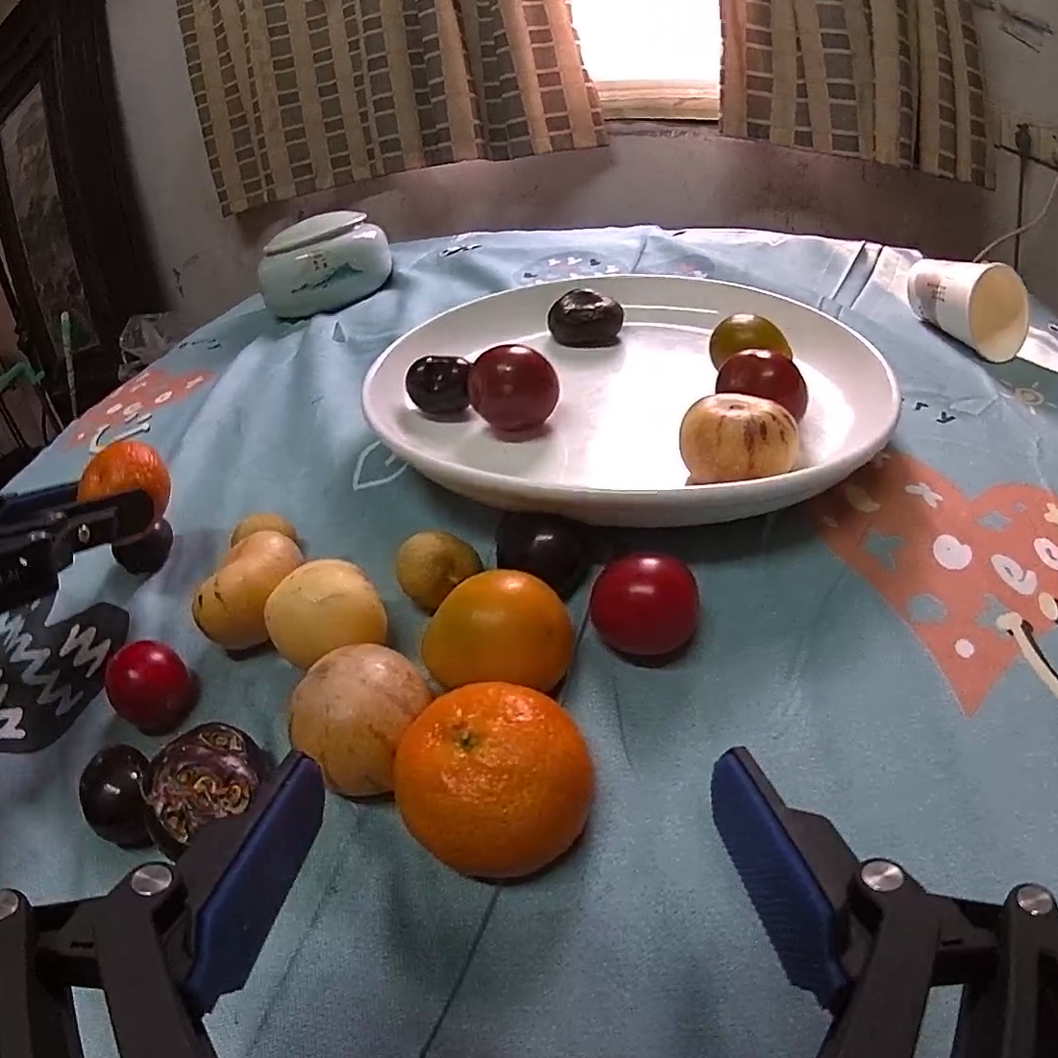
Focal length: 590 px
Of the statements the large orange near [491, 769] is nearer or the paper cup near [977, 305] is nearer, regarding closeness to the lens, which one is an error? The paper cup is nearer.
To stack the paper cup near [977, 305] on top of the large orange near [491, 769], which way across the picture must the paper cup near [977, 305] be moved, right or left? Left.
If a cloth is pulled across the picture starting from the right edge, which gets covered first: the large orange near [491, 769] or the paper cup near [977, 305]? The paper cup.
In a re-render with exponential distance fog, which would show stronger contrast, the large orange near [491, 769] or the paper cup near [977, 305]? The large orange.
